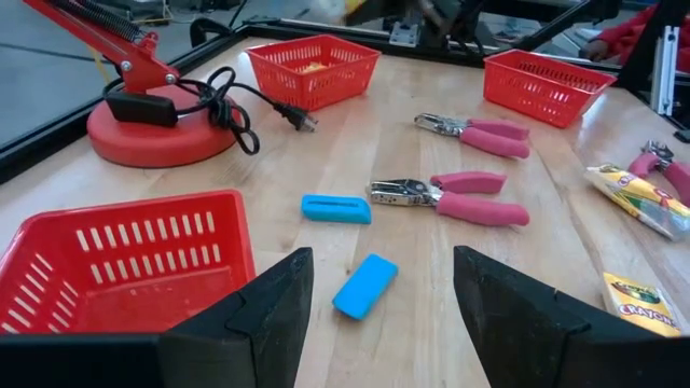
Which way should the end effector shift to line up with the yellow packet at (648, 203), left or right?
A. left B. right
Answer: B
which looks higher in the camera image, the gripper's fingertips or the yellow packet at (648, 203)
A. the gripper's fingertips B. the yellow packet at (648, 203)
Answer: B
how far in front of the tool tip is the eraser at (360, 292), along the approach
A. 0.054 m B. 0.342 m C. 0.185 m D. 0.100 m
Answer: D
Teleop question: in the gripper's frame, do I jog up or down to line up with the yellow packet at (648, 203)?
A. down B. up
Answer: A
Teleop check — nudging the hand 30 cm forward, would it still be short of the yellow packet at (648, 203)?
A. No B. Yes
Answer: A
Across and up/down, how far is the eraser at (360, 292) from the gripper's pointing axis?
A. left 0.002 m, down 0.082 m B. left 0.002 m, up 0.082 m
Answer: A
